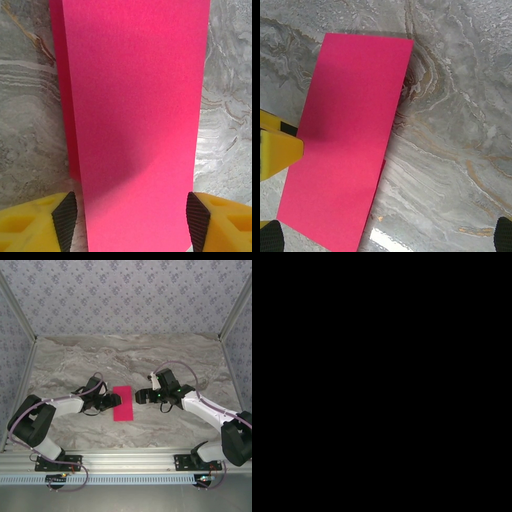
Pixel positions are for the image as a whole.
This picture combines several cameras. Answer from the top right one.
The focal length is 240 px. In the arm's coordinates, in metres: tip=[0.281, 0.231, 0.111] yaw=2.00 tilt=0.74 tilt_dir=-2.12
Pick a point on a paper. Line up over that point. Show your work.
Paper: pixel (346, 140)
Where the gripper would land: (446, 203)
Error right in the image: about -0.081 m
Error up in the image: about 0.054 m
Image right, in the arm's axes = (cos(yaw), sin(yaw)) = (cos(2.00), sin(2.00)) = (-0.416, 0.909)
Image up, in the arm's axes = (-sin(yaw), cos(yaw)) = (-0.909, -0.416)
Move = error right * image right + error up * image up = -0.081 * (-0.416, 0.909) + 0.054 * (-0.909, -0.416) = (-0.015, -0.096) m
New position = tip + move = (0.281, 0.231) + (-0.015, -0.096) = (0.266, 0.135) m
Distance to move = sqrt((-0.015)^2 + (-0.096)^2) = 0.097 m
Lined up already (within 0.02 m)? 0.097 >= 0.02, so no
